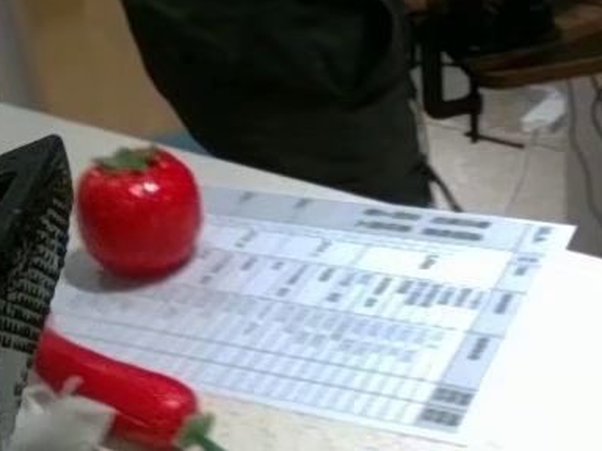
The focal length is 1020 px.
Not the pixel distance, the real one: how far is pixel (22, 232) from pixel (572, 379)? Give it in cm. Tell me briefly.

It comes to 41.1 cm.

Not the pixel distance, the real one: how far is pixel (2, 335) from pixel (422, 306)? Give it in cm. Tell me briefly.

It comes to 46.2 cm.

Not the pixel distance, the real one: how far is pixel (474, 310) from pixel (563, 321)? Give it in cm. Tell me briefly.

It comes to 4.8 cm.

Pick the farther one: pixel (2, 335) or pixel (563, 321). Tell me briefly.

It's pixel (563, 321).

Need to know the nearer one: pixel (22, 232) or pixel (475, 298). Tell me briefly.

Pixel (22, 232) is the nearer one.

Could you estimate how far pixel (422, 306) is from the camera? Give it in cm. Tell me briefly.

Roughly 55.6 cm.

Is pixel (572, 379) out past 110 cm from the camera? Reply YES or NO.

NO

